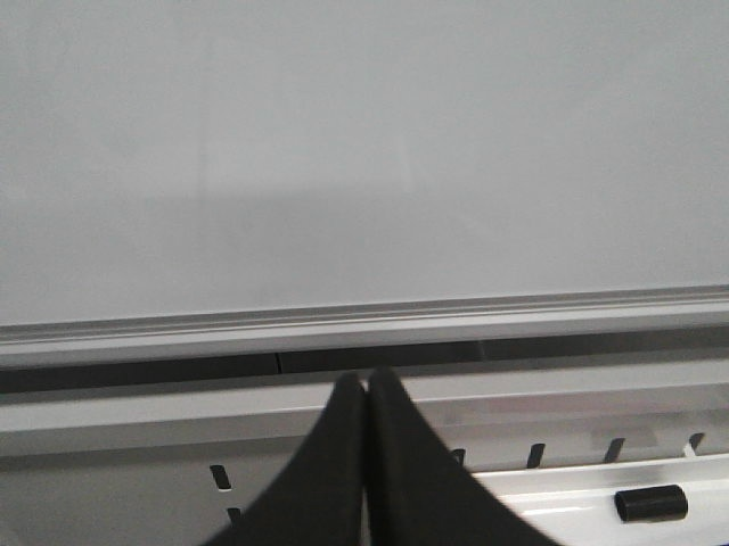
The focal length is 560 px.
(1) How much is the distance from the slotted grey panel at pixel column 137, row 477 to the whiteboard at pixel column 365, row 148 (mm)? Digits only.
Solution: 208
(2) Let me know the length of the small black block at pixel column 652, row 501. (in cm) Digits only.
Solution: 3.4
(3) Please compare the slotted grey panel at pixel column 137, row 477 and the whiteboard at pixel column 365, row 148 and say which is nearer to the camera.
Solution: whiteboard
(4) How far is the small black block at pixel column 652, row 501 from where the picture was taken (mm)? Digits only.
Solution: 270
